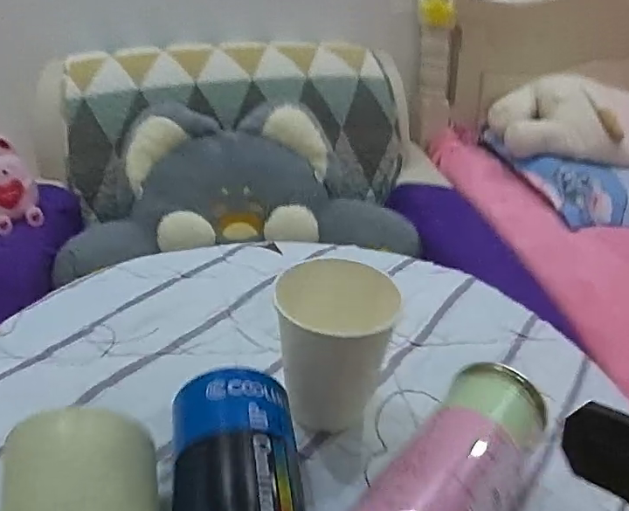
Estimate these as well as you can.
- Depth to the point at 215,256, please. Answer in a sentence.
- The point at 215,256 sits 48.1 cm from the camera.
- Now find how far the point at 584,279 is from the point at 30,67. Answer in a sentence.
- The segment joining the point at 30,67 and the point at 584,279 has a length of 116.4 cm.
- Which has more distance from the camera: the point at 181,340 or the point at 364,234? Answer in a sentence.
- Between the point at 364,234 and the point at 181,340, the one lying at greater depth is the point at 364,234.
